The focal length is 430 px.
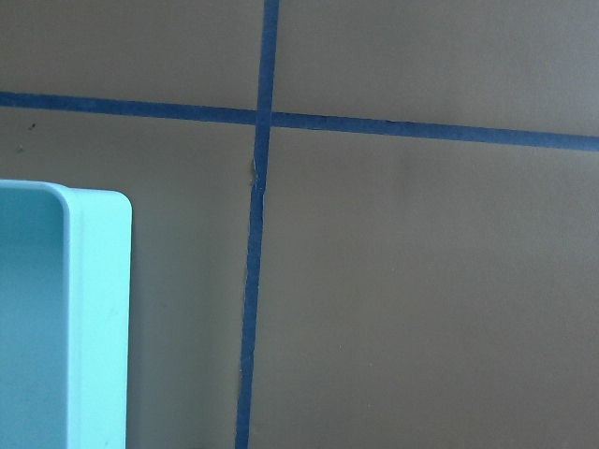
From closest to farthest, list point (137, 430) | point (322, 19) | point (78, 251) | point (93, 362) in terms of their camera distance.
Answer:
point (78, 251) → point (93, 362) → point (322, 19) → point (137, 430)

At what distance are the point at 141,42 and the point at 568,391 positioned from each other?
403 mm

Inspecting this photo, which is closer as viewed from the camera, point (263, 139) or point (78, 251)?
point (78, 251)

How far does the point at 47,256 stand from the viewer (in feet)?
1.00

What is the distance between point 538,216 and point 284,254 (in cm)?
18.6

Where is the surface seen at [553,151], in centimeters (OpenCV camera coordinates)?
(18.0, -5.1, 30.8)

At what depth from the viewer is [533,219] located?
0.31m

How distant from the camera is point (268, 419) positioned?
0.33m

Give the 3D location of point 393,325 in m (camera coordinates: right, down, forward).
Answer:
(0.069, 0.076, 0.320)

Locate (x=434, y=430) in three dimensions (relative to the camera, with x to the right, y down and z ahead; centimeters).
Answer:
(10.2, 15.8, 32.9)

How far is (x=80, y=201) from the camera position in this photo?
217 mm

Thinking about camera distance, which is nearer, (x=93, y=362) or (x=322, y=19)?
(x=93, y=362)

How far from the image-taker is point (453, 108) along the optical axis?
0.998ft

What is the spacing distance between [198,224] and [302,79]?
4.95 inches

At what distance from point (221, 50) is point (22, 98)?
142 mm

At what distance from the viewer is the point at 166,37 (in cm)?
29.6

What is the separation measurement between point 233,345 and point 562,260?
249 millimetres

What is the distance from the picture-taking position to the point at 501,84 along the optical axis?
0.994ft

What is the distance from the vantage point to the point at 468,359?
32.3 centimetres

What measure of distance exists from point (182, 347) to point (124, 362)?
0.04 meters

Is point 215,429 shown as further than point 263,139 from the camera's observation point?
Yes

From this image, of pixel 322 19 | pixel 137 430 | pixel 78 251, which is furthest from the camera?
pixel 137 430

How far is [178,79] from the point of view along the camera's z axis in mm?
299
